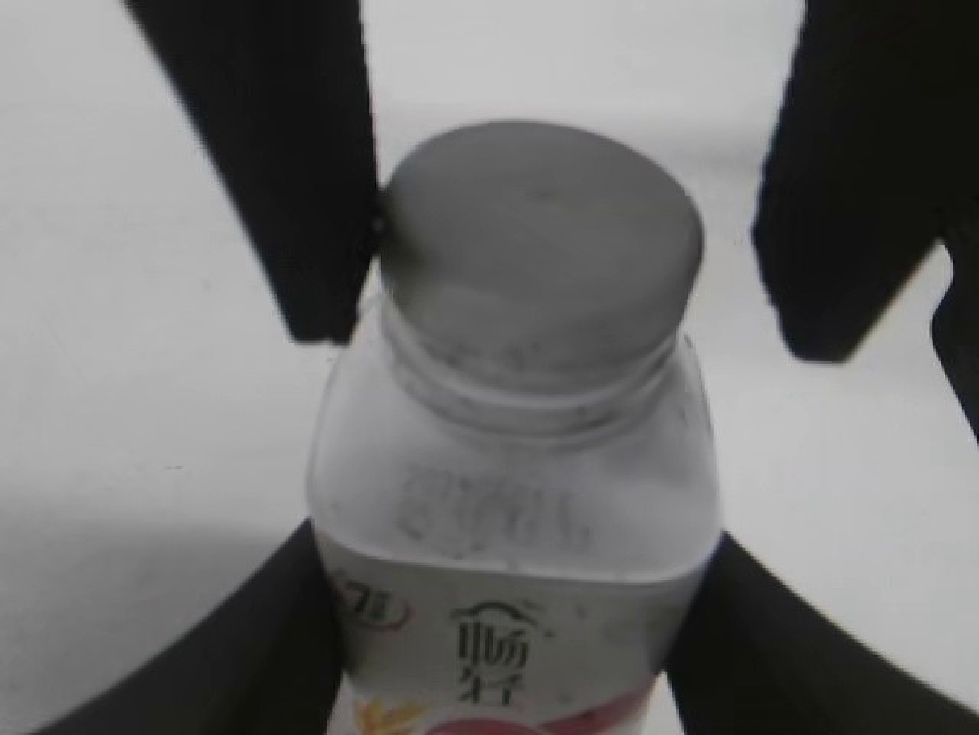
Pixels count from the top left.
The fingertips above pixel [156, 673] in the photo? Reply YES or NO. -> YES
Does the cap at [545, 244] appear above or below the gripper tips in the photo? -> above
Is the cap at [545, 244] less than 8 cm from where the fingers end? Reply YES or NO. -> YES
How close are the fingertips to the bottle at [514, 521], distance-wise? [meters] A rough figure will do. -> 0.04
